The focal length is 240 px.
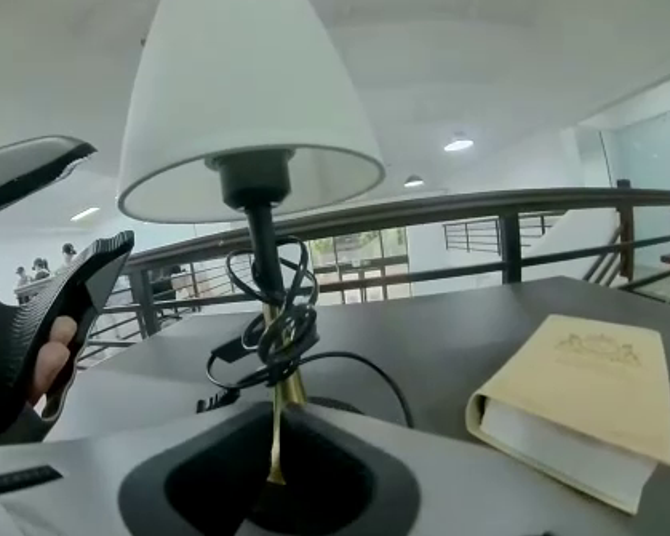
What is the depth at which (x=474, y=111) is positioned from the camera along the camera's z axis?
4231 mm

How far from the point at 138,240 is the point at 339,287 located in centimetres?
605.3

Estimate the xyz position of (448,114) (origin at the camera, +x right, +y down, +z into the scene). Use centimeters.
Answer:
(239.9, -307.4, 442.1)

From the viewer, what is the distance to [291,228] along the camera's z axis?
2.491ft

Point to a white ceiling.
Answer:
(538, 16)

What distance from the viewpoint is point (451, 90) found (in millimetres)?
3711

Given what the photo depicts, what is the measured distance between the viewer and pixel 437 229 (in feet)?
21.479

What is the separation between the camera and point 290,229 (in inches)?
29.80

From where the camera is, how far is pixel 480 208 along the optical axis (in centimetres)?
72.0

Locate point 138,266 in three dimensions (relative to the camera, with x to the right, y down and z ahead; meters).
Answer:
(-0.763, -0.014, 0.748)

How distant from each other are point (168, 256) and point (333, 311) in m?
0.627

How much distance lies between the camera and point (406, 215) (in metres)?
0.730

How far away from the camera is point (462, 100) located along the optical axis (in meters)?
3.960

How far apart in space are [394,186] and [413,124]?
159.0 centimetres
